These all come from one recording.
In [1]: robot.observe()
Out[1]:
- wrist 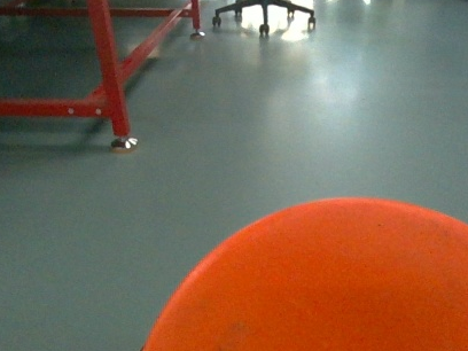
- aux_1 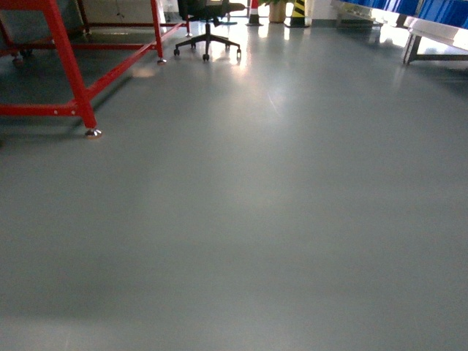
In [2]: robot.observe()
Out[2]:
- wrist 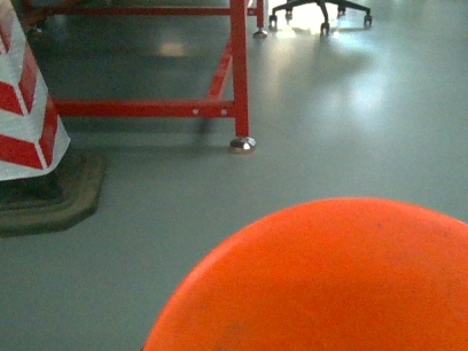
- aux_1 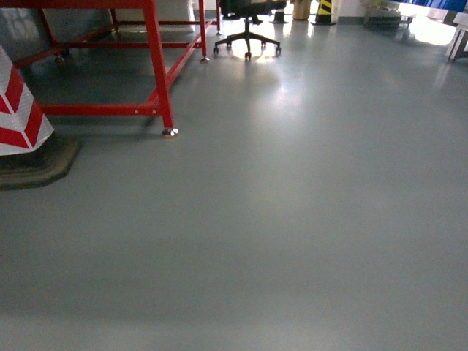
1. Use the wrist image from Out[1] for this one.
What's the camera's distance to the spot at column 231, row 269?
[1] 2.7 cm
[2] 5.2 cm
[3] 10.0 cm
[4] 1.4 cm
3
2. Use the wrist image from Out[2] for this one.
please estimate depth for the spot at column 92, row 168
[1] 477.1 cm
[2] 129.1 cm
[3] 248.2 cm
2
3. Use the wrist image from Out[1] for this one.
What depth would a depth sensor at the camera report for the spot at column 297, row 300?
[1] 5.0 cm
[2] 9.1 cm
2
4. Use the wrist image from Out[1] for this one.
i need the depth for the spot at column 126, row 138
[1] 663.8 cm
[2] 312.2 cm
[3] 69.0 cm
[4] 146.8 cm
4
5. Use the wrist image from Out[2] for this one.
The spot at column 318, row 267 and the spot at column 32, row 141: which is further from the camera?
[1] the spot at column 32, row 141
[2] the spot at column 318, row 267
1
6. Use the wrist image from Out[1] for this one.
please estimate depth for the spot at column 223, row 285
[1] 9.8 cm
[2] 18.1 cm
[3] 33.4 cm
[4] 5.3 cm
1
